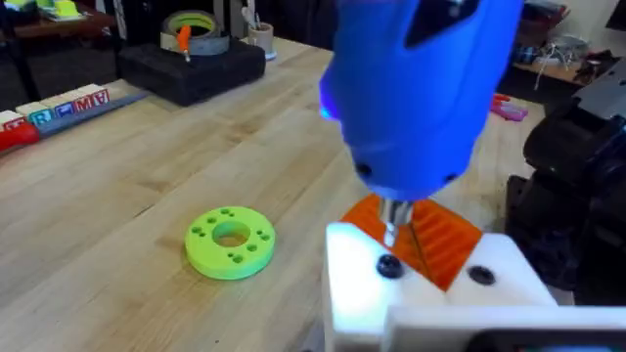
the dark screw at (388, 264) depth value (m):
0.110
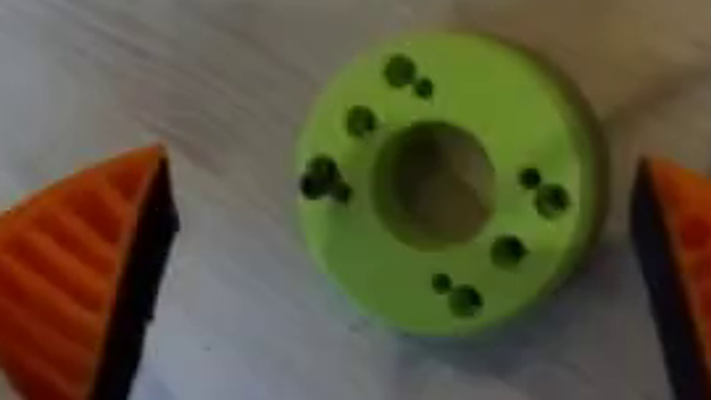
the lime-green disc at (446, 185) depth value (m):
0.289
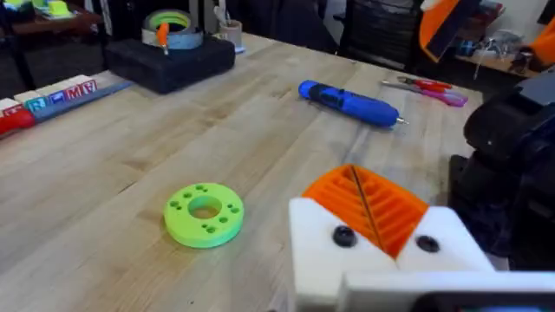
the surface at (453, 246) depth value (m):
0.108
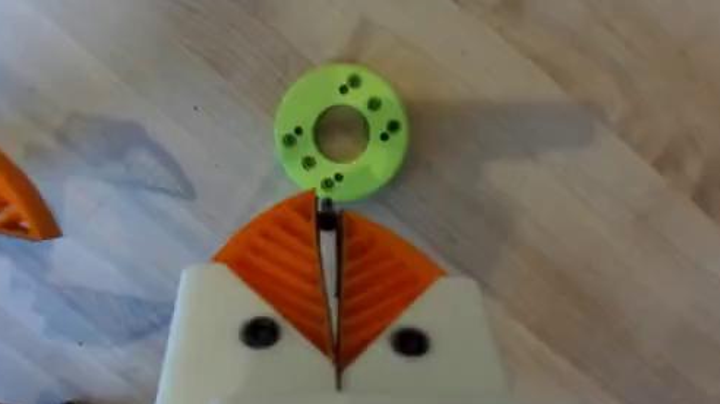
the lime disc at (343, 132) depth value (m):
0.364
